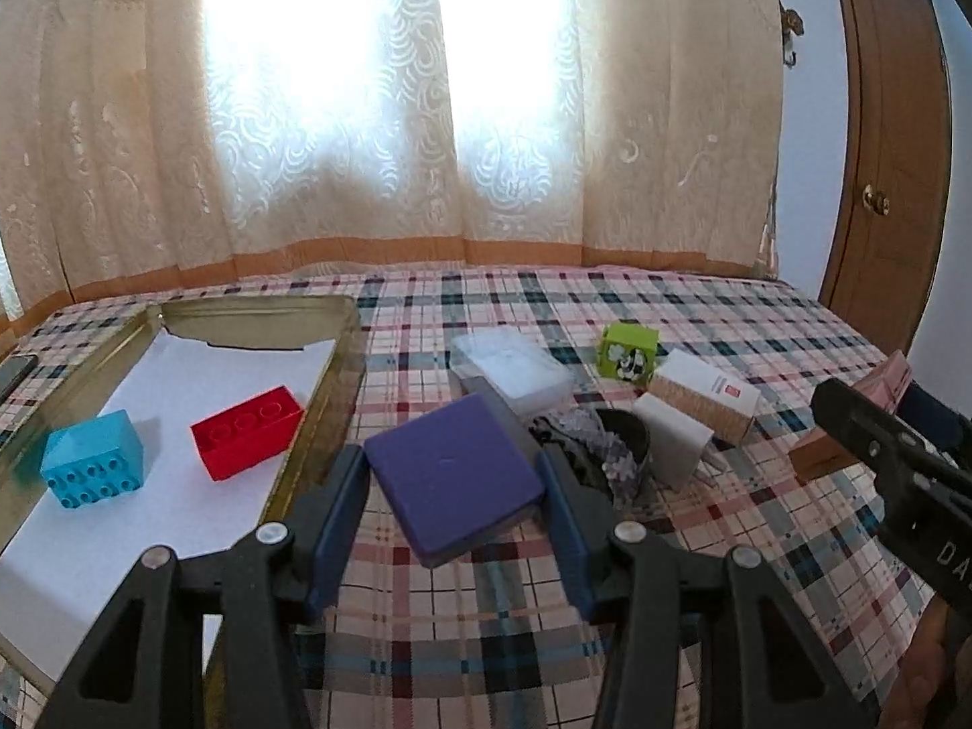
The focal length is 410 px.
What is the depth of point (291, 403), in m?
0.22
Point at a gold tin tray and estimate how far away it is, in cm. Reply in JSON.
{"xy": [236, 317], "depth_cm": 29.7}
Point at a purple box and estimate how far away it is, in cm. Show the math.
Position in the image: (456, 483)
Edge pixels: (392, 508), (516, 446)
Size in the image = √((516 − 392)² + (508 − 446)²) = 139 px
Physical size ≈ 3.8 cm
Depth = focal length × physical size ÷ size in the image = 410 × 3.8 ÷ 139 = 11.2 cm
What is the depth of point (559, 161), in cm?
40.6
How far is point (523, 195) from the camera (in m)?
0.43
